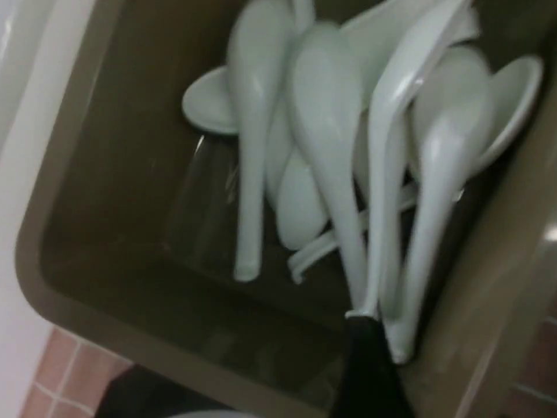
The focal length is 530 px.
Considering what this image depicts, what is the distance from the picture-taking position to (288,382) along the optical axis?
0.228 metres

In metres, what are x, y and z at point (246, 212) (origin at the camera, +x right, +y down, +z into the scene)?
(-0.018, 0.002, 0.299)

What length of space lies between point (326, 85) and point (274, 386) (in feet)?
0.463

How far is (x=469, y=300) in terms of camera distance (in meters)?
0.232

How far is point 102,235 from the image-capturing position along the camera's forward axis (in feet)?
0.957

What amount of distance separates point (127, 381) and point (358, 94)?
0.205m

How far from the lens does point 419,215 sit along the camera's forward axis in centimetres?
26.9

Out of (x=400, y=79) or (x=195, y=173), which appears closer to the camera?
(x=400, y=79)

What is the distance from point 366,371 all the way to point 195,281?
8.42 inches

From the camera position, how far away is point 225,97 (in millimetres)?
294

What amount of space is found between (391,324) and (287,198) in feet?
0.283

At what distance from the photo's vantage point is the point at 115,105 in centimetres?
27.7

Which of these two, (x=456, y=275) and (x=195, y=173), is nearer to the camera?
(x=456, y=275)

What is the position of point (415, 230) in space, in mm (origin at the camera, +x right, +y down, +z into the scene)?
(71, 11, 272)

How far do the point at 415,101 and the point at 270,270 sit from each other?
0.125m

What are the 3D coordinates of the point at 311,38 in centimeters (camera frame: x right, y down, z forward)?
(1.6, -8.4, 26.1)

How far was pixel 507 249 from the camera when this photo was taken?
215mm

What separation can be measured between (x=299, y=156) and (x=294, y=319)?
0.093m

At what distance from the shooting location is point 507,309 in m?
0.201

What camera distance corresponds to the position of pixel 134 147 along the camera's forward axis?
0.986 feet
